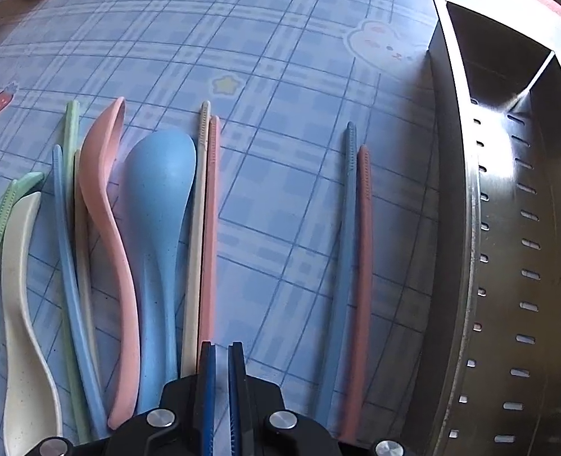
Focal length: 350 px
<question>Distance between the point at (19, 55) and the point at (435, 82) please
Measure in mm.</question>
<answer>Measured point to point, the point at (19, 55) and the point at (435, 82) are 303 mm apart.</answer>
<question>How far does the point at (394, 22) lie from the point of view of this shot in mm?</question>
<answer>The camera depth at the point at (394, 22) is 197 mm.</answer>
<question>How far is the point at (19, 55) from where the picture was taken in mm?</question>
<answer>The camera sees the point at (19, 55) at a depth of 198 mm.</answer>
<question>Tell me the distance between the camera and the point at (181, 185). Measure in mm.</question>
<answer>The distance between the lens and the point at (181, 185) is 139 mm.</answer>
<question>Which is closest to the camera between the point at (120, 313) and the point at (435, 82)?</question>
<answer>Between the point at (120, 313) and the point at (435, 82), the one that comes first in depth is the point at (120, 313).</answer>
<question>How far is the point at (190, 40) from where the picture was taken in mm?</question>
<answer>From the lens, the point at (190, 40) is about 188 mm away.</answer>
<question>Range to the point at (315, 323) in mm?</question>
<answer>The estimated depth of the point at (315, 323) from the camera is 134 mm.</answer>
<question>Tell me how far it is between the point at (315, 323) and the point at (394, 22). Measure in mm.</question>
<answer>The Euclidean distance from the point at (315, 323) to the point at (394, 22) measures 200 mm.</answer>
